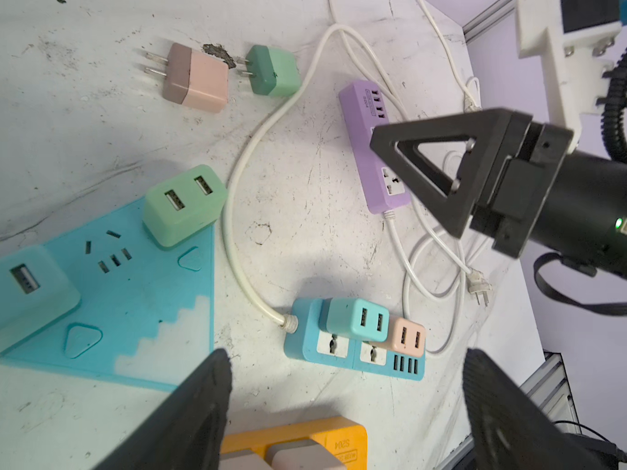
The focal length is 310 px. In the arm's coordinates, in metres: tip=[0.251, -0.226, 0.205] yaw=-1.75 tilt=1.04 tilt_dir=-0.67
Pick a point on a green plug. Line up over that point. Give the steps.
Green plug: at (185, 201)
Going straight down, the gripper lands at: (188, 349)
Gap right in the picture ~ -0.036 m
Gap up in the picture ~ 0.076 m
Picture right, in the arm's axes = (cos(yaw), sin(yaw)) = (cos(-1.75), sin(-1.75)) = (-0.178, -0.984)
Picture up, in the arm's axes = (-sin(yaw), cos(yaw)) = (0.984, -0.178)
Move = gap right * picture right + gap up * picture up = -0.036 * (-0.178, -0.984) + 0.076 * (0.984, -0.178) = (0.081, 0.022) m
New position = tip + move = (0.251, -0.226) + (0.081, 0.022) = (0.332, -0.204) m
Distance to move = sqrt(0.081**2 + 0.022**2) = 0.084 m
Lined up to begin with (within 0.02 m)? 0.084 >= 0.02, so no
